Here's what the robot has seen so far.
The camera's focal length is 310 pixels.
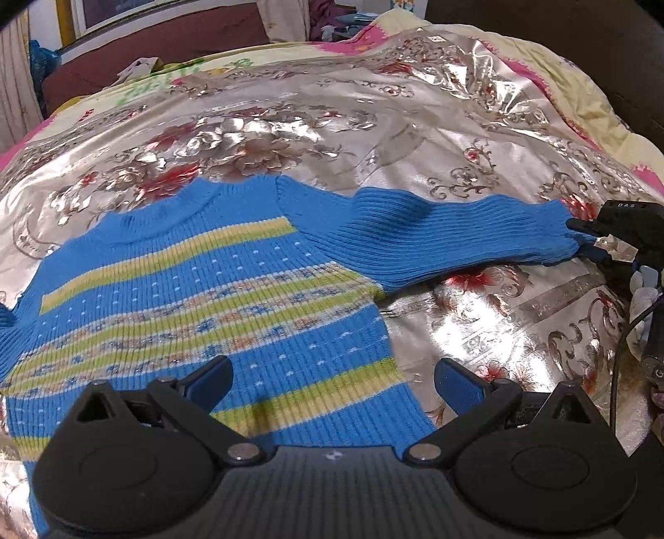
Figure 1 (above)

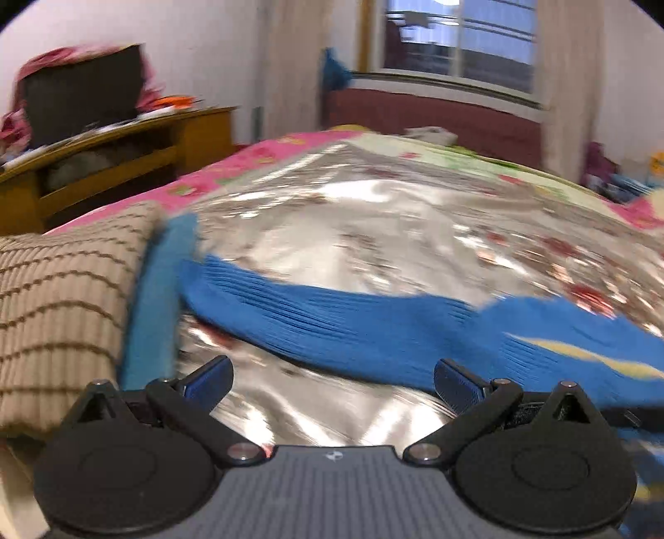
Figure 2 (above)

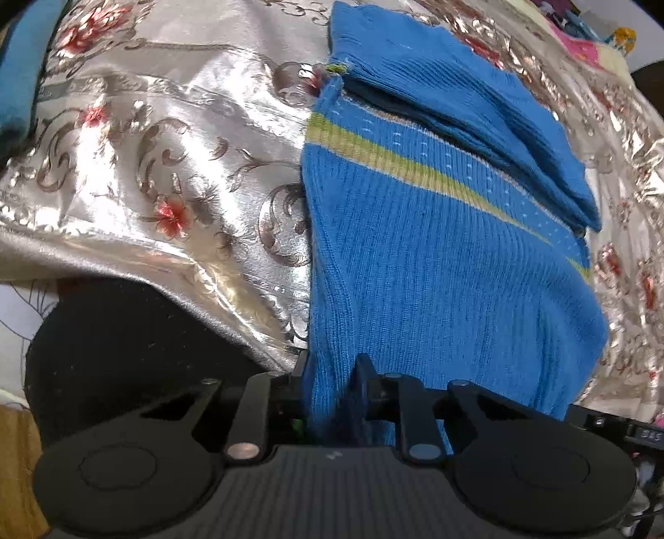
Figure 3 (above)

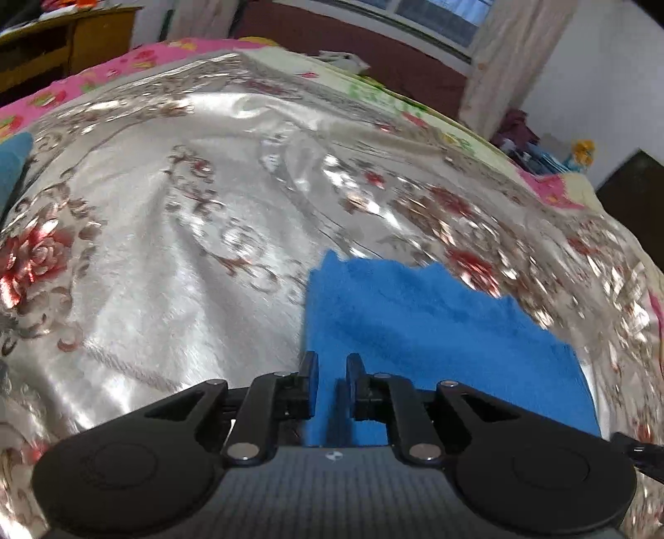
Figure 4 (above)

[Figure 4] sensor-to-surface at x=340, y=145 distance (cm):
43.8
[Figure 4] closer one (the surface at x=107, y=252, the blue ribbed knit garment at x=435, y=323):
surface at x=107, y=252
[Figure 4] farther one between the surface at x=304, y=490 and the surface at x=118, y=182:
surface at x=118, y=182
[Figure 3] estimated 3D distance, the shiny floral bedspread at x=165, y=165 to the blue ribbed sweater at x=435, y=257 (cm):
16.8
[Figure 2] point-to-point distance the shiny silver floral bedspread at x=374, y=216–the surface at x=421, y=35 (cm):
238.2
